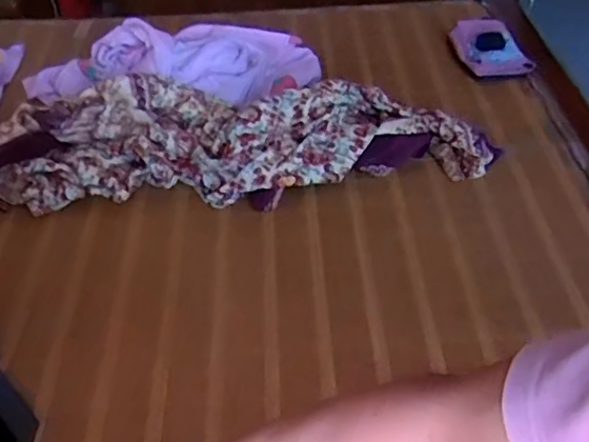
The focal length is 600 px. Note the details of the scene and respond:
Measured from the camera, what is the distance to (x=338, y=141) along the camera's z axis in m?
1.471

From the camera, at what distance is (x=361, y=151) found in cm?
146.7

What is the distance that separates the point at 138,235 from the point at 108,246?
7.5 centimetres

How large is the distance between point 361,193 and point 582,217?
0.509 meters

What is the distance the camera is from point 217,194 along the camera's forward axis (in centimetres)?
147.0

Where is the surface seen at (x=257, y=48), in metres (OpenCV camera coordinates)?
(-0.115, -0.528, 1.850)

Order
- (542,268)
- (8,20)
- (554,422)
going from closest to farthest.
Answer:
(554,422) → (542,268) → (8,20)

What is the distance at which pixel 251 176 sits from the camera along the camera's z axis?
144.8 centimetres

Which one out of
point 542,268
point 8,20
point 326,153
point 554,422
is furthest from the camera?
point 8,20

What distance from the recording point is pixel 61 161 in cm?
148.3

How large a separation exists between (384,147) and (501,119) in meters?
0.399

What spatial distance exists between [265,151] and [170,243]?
321 mm

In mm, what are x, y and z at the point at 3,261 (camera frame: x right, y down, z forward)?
(-676, 94, 1406)

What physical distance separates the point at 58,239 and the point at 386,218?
0.781 metres

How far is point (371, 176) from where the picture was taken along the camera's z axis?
148.5 centimetres

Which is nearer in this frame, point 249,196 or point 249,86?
point 249,196

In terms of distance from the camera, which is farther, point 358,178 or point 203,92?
point 203,92

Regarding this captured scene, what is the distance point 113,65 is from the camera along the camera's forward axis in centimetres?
176.7

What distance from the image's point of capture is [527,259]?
4.388 feet

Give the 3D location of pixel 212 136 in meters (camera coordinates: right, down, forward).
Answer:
(-0.211, -0.220, 1.564)

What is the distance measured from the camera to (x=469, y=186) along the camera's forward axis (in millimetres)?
1437

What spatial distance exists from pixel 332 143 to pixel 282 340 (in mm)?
489

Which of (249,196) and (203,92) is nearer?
(249,196)
